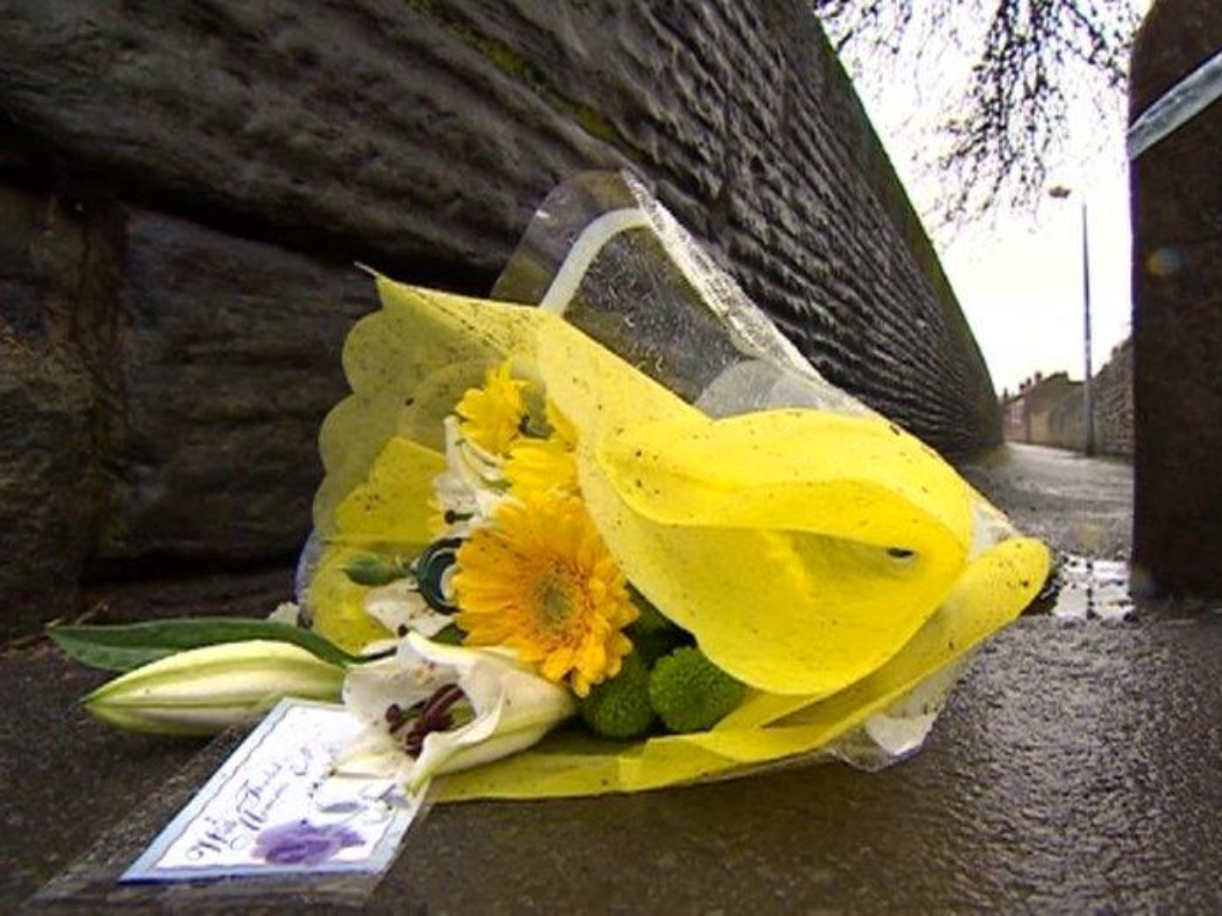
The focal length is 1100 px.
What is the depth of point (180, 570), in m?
0.746
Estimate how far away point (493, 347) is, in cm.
54.6
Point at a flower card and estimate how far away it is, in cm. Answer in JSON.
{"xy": [285, 809], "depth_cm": 41.1}
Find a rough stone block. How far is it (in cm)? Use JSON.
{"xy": [220, 392], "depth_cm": 74.5}
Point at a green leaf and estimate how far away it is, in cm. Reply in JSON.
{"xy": [180, 639], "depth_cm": 52.6}
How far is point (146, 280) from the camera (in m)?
0.705
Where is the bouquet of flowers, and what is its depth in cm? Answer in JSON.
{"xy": [603, 540], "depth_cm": 43.1}
